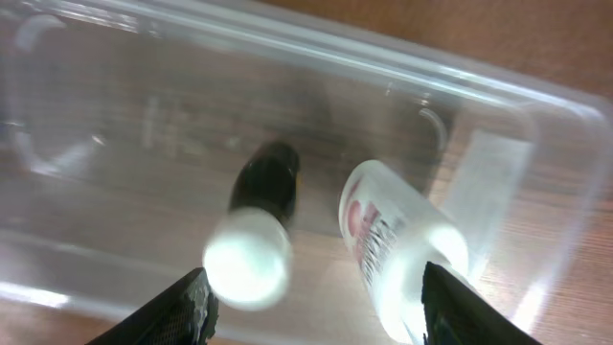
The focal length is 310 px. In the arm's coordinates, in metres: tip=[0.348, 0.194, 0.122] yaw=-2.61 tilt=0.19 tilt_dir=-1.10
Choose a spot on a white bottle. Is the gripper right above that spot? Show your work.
White bottle: pixel (398, 234)
Spot straight below the gripper: (302, 177)
Offset right in the picture ≈ 0.039 m
Offset up in the picture ≈ 0.000 m
Picture right, in the arm's axes = (cos(yaw), sin(yaw)) = (cos(-2.61), sin(-2.61)) = (-0.862, -0.507)
Picture up, in the arm's axes = (-sin(yaw), cos(yaw)) = (0.507, -0.862)
Move = offset right × picture right + offset up × picture up = 0.039 × (-0.862, -0.507) + 0.000 × (0.507, -0.862) = (-0.034, -0.020) m
New position = tip + move = (0.348, 0.194) + (-0.034, -0.020) = (0.314, 0.174) m
Distance to move = √((-0.034)² + (-0.020)²) = 0.039 m
Lined up (within 0.02 m)? 0.039 ≥ 0.02, so no
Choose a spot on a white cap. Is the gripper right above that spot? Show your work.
White cap: pixel (247, 250)
Spot straight below the gripper: (302, 177)
Offset right in the picture ≈ -0.019 m
Offset up in the picture ≈ 0.004 m
Picture right, in the arm's axes = (cos(yaw), sin(yaw)) = (cos(-2.61), sin(-2.61)) = (-0.862, -0.507)
Picture up, in the arm's axes = (-sin(yaw), cos(yaw)) = (0.507, -0.862)
Move = offset right × picture right + offset up × picture up = -0.019 × (-0.862, -0.507) + 0.004 × (0.507, -0.862) = (0.018, 0.006) m
New position = tip + move = (0.348, 0.194) + (0.018, 0.006) = (0.366, 0.200) m
Distance to move = √(0.018² + 0.006²) = 0.019 m
Lined up (within 0.02 m)? 0.019 < 0.02, so yes
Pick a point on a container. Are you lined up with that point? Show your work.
Container: pixel (151, 86)
Spot straight below the gripper: (302, 177)
Offset right in the picture ≈ -0.101 m
Offset up in the picture ≈ 0.062 m
Picture right, in the arm's axes = (cos(yaw), sin(yaw)) = (cos(-2.61), sin(-2.61)) = (-0.862, -0.507)
Picture up, in the arm's axes = (-sin(yaw), cos(yaw)) = (0.507, -0.862)
Move = offset right × picture right + offset up × picture up = -0.101 × (-0.862, -0.507) + 0.062 × (0.507, -0.862) = (0.118, -0.002) m
New position = tip + move = (0.348, 0.194) + (0.118, -0.002) = (0.466, 0.192) m
Distance to move = √(0.118² + (-0.002)²) = 0.118 m
Lined up (within 0.02 m)? 0.118 ≥ 0.02, so no
